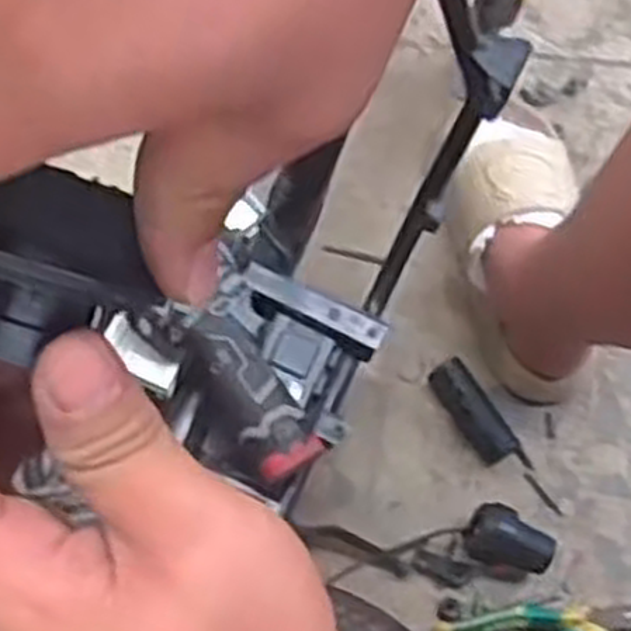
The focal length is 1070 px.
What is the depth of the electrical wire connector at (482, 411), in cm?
95.6
